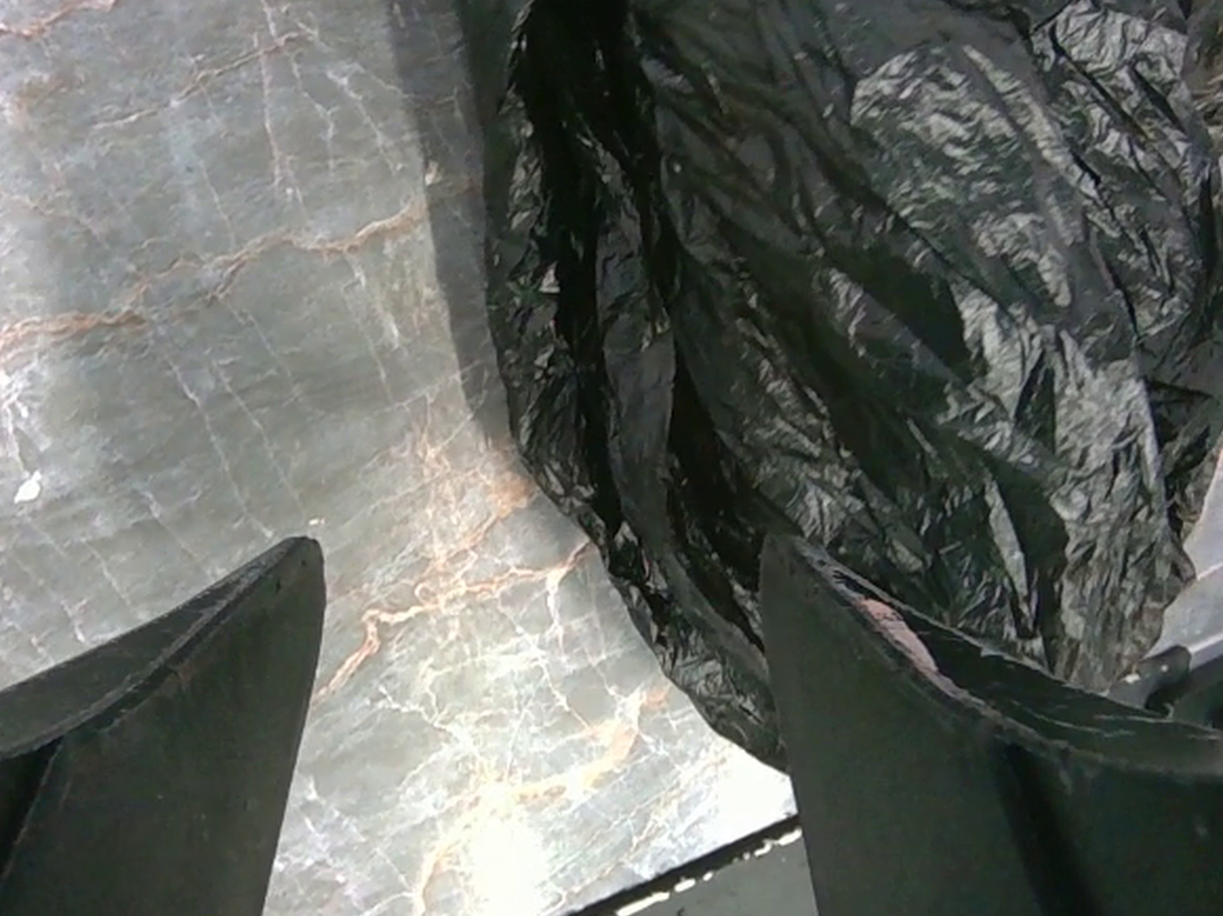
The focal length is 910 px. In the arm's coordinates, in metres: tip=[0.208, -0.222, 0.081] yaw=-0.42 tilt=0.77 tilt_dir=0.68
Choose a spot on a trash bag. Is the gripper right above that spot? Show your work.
Trash bag: at (872, 337)
Going straight down, the gripper lands at: (415, 465)
Gap right in the image: about 0.057 m
Gap up in the image: about 0.034 m
Image right, in the arm's axes = (cos(yaw), sin(yaw)) = (cos(-0.42), sin(-0.42)) = (0.913, -0.408)
Image up, in the arm's axes = (-sin(yaw), cos(yaw)) = (0.408, 0.913)
Move = gap right * image right + gap up * image up = 0.057 * (0.913, -0.408) + 0.034 * (0.408, 0.913) = (0.066, 0.008) m
Target = tip + move = (0.208, -0.222) + (0.066, 0.008) = (0.274, -0.214) m
Length of the move = sqrt(0.066^2 + 0.008^2) = 0.066 m
Lined up (within 0.02 m)? 0.066 >= 0.02, so no
